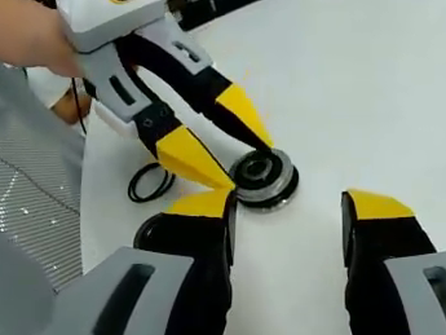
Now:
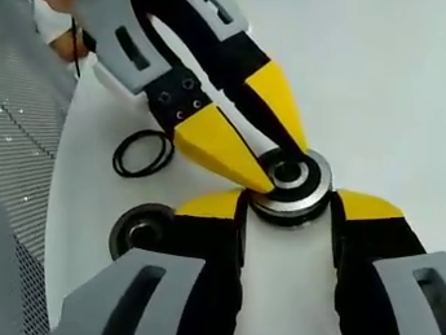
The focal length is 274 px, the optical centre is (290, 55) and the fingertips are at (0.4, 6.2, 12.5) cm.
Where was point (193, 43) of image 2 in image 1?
[172, 81]
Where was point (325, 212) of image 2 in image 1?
[294, 195]
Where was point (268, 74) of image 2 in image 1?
[232, 93]
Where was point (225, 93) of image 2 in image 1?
[204, 115]
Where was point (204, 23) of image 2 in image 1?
[180, 64]
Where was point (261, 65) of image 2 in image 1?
[225, 87]
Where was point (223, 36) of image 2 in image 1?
[194, 72]
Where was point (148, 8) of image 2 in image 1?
[133, 61]
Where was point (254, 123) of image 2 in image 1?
[230, 133]
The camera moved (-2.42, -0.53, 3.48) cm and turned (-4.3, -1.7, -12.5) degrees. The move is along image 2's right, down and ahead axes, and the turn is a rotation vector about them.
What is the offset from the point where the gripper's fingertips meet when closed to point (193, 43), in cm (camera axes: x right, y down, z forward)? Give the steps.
Match in image 1: (172, 81)
Lens distortion: too large to triangulate
Depth by eye ≈ 14.5 cm
Right of the camera ≈ -5.4 cm
Down from the camera ≈ -0.7 cm
Offset = (right, down, depth) − fingertips = (-5.4, -0.7, 14.5) − (0.4, 6.2, 12.5) = (-5.8, -6.9, 2.0) cm
Is that point where the fingertips would close? no
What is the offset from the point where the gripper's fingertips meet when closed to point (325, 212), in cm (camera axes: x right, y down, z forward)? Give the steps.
Match in image 1: (294, 195)
Lens distortion: too large to triangulate
Depth by eye ≈ 11.9 cm
Right of the camera ≈ 1.8 cm
Down from the camera ≈ 7.8 cm
Offset = (right, down, depth) − fingertips = (1.8, 7.8, 11.9) − (0.4, 6.2, 12.5) = (1.4, 1.6, -0.6) cm
Is that point where the fingertips would close? maybe
